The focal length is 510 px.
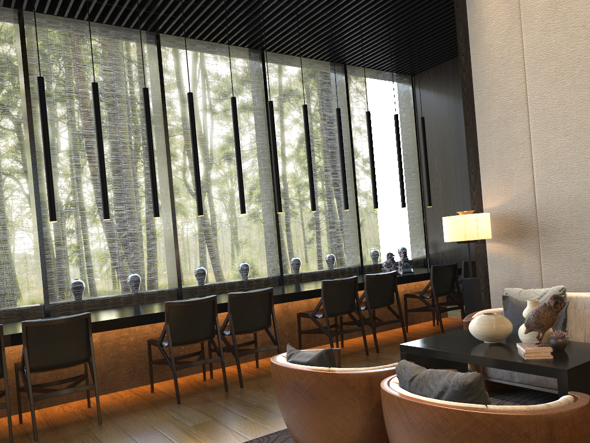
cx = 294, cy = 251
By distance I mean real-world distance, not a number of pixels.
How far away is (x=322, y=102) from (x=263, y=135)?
58.9ft

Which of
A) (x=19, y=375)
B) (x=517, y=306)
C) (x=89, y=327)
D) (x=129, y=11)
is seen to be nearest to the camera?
(x=517, y=306)

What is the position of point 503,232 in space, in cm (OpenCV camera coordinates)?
(174, -16, 425)

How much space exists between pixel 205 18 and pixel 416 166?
4433 millimetres

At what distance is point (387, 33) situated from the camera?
6855 millimetres

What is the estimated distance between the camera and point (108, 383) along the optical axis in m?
4.62

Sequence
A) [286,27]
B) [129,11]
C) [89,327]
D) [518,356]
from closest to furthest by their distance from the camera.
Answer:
[518,356] → [89,327] → [129,11] → [286,27]

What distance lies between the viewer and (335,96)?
789 cm

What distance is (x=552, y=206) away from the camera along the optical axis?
12.8 ft

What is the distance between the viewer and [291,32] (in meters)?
6.69

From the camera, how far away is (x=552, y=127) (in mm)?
3851

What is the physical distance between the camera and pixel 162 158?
21.0 feet

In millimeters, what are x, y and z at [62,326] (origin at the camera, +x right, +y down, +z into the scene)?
(-1683, 538, 3693)

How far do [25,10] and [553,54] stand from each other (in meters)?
5.18

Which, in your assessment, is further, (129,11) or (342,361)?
(129,11)

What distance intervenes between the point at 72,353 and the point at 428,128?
682cm

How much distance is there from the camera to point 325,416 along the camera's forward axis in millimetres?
2395

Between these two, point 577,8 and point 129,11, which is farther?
point 129,11

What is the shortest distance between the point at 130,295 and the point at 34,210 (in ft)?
4.58

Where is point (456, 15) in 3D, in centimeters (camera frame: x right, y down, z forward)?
(141, -205, 444)

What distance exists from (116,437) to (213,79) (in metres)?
4.82

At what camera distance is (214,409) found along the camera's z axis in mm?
3877

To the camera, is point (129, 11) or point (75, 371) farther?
point (129, 11)
